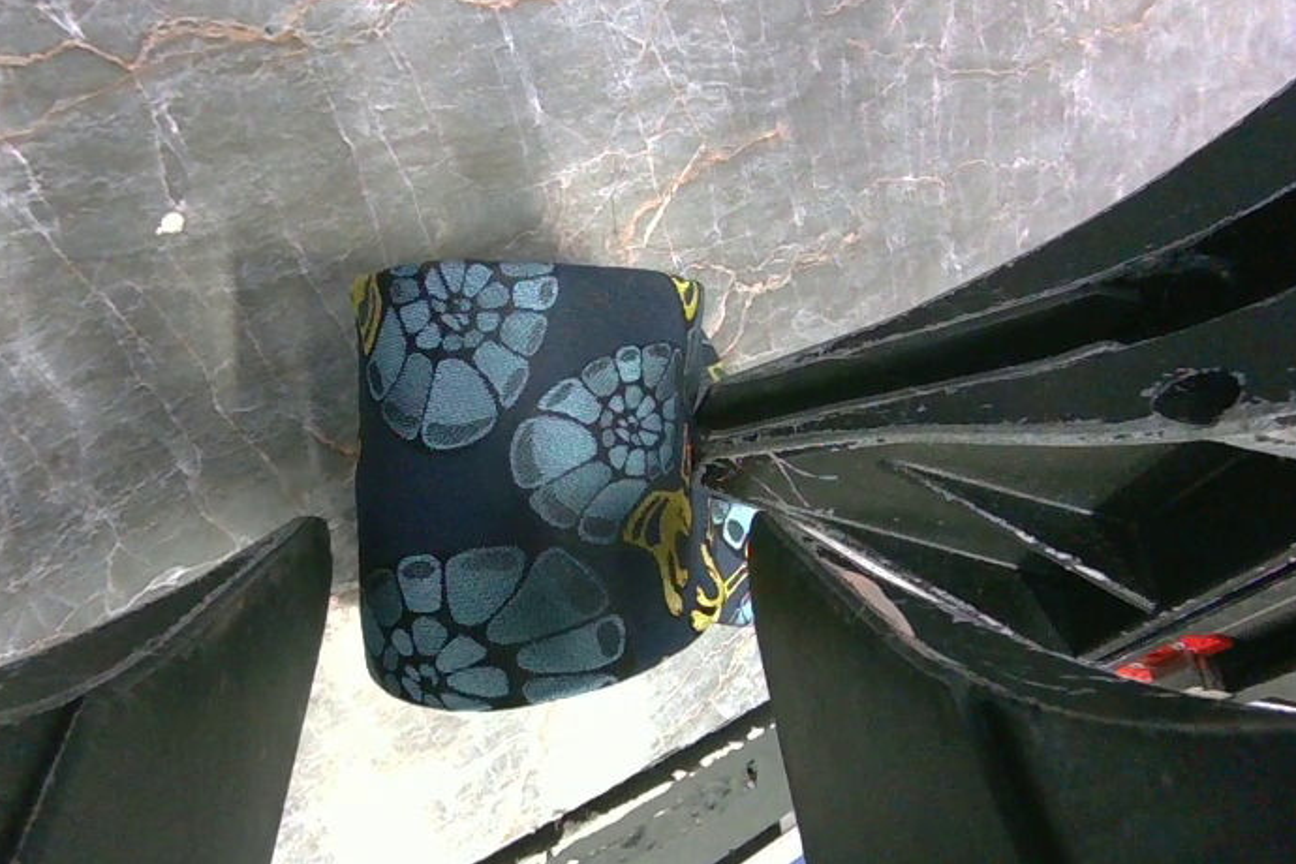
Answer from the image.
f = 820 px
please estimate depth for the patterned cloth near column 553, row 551 Approximately 124 millimeters.
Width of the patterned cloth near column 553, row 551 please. My estimate is 56 millimeters.
